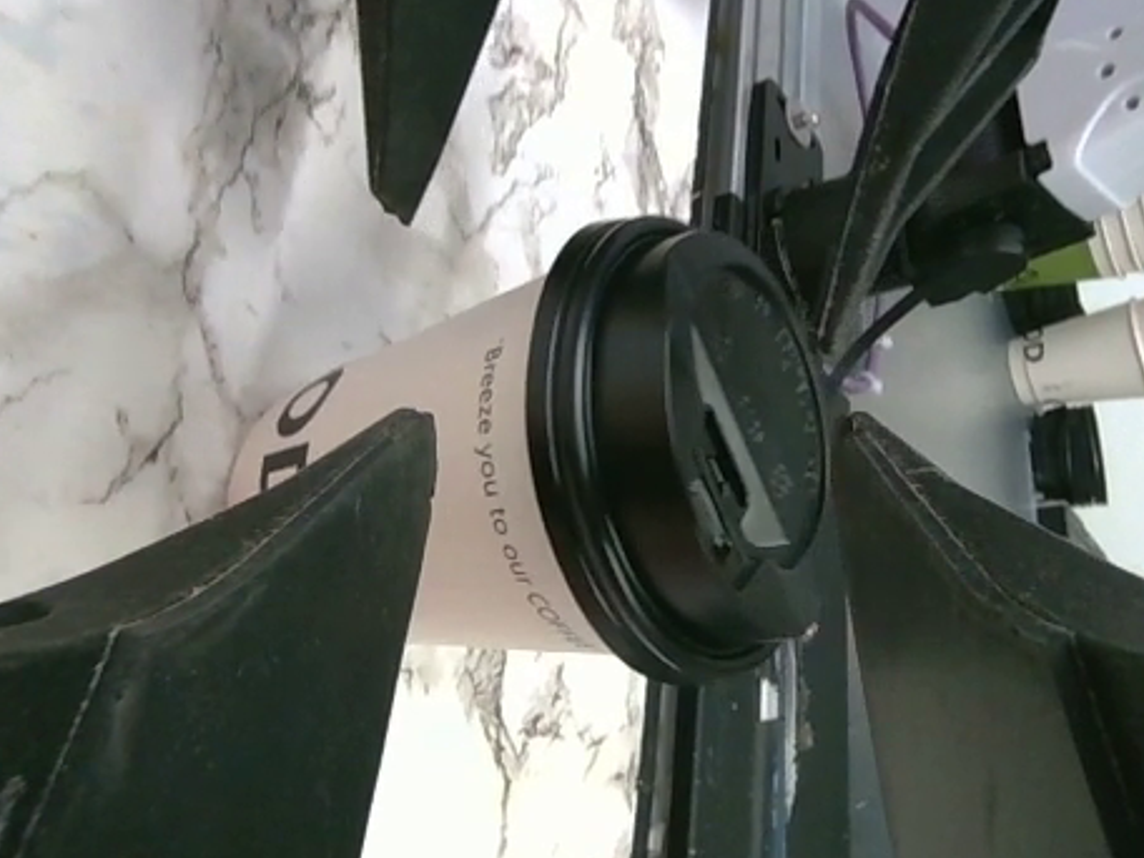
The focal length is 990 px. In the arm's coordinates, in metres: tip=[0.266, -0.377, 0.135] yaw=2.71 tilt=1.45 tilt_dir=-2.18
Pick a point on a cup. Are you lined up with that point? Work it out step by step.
Cup: at (615, 503)
Spot straight below the gripper: (541, 458)
Offset right in the image ≈ 0.011 m
Offset up in the image ≈ -0.005 m
Image right, in the arm's axes = (cos(yaw), sin(yaw)) = (cos(2.71), sin(2.71)) = (-0.908, 0.418)
Image up, in the arm's axes = (-sin(yaw), cos(yaw)) = (-0.418, -0.908)
Move = offset right · image right + offset up · image up = 0.011 · (-0.908, 0.418) + (-0.005) · (-0.418, -0.908) = (-0.008, 0.009) m
Target = tip + move = (0.266, -0.377) + (-0.008, 0.009) = (0.258, -0.368) m
Distance to move = √((-0.008)² + 0.009²) = 0.012 m
Lined up (within 0.02 m)? 0.012 < 0.02, so yes
